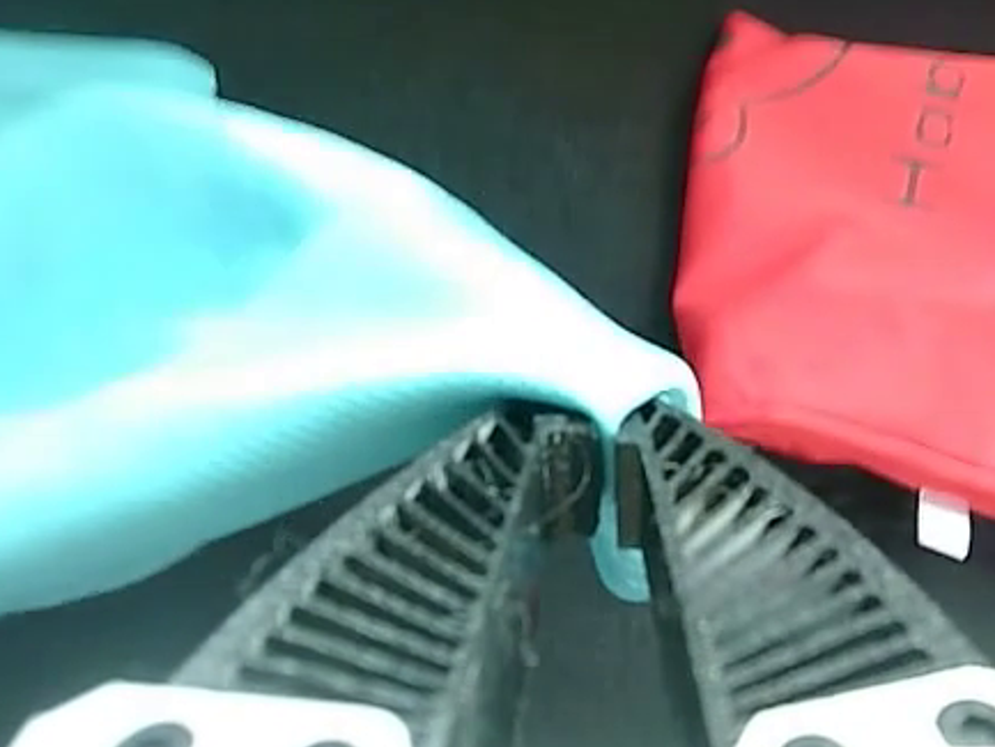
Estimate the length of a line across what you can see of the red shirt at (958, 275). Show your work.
Physical size: about 14.6 cm
Edges: (927, 544), (985, 56)
Apparent size = sqrt((985 - 927)^2 + (544 - 56)^2) = 491 px
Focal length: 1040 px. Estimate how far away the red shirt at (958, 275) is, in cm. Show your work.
Distance from the camera = focal length * physical size / apparent size = 1040 * 14.6 / 491 = 30.9 cm
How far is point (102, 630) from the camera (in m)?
0.245
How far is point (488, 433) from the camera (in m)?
0.119
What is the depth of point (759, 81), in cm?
31.2
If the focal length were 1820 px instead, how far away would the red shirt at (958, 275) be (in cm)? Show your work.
Distance from the camera = focal length * physical size / apparent size = 1820 * 14.6 / 491 = 54.1 cm
